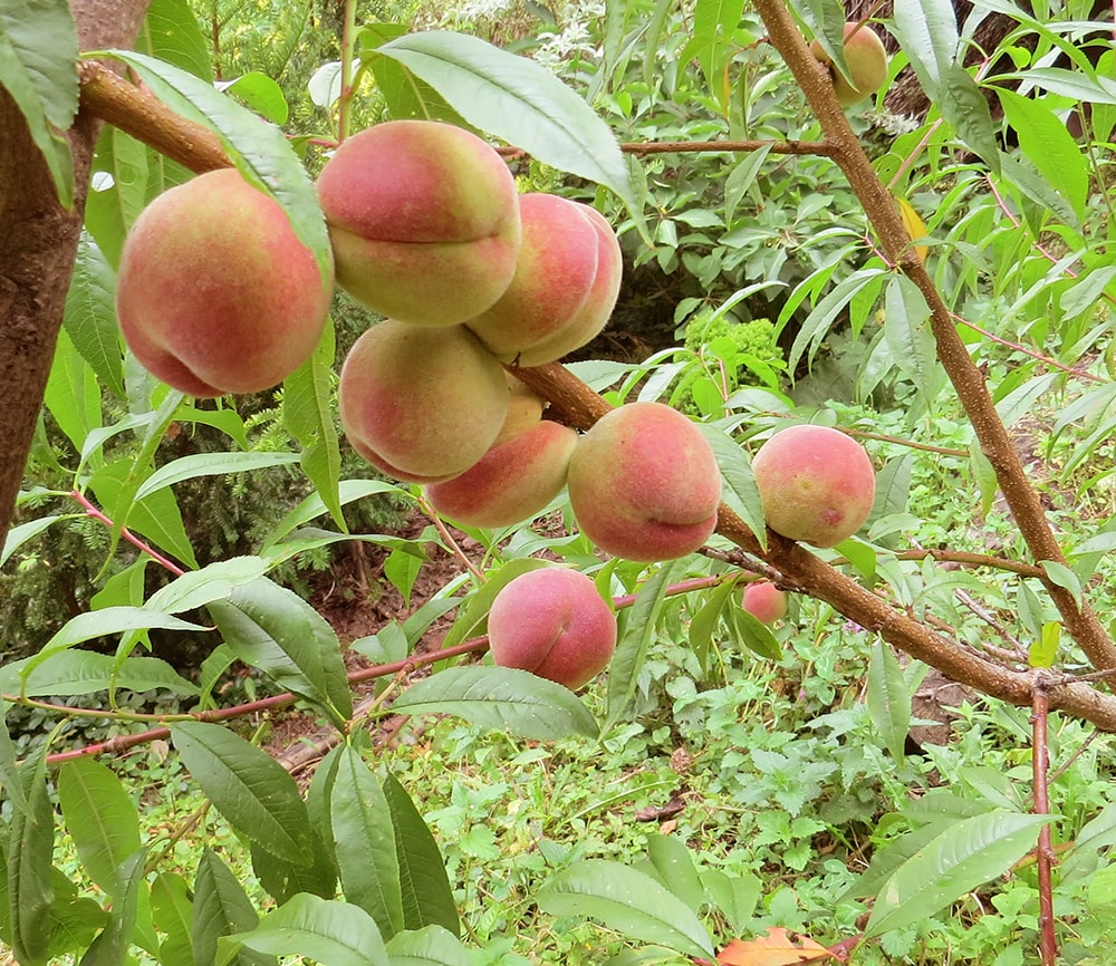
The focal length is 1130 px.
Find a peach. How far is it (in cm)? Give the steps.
Location: (219, 289)
Opposite edges: (176, 186), (259, 389)
Span in pixels = √((259 − 176)² + (389 − 186)²) = 219 px
True span ≈ 6.4 cm
Distance = focal length × true span ÷ span in pixels = 1130 × 6.4 ÷ 219 = 33.0 cm
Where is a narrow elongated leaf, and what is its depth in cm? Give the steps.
Location: (516, 103)
Opposite edges: (404, 36), (634, 199)
Span in pixels = √((634 − 404)² + (199 − 36)²) = 282 px
True span ≈ 8.2 cm
Distance = focal length × true span ÷ span in pixels = 1130 × 8.2 ÷ 282 = 32.9 cm
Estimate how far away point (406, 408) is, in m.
0.387
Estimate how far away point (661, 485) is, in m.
0.446
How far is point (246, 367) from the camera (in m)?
0.342
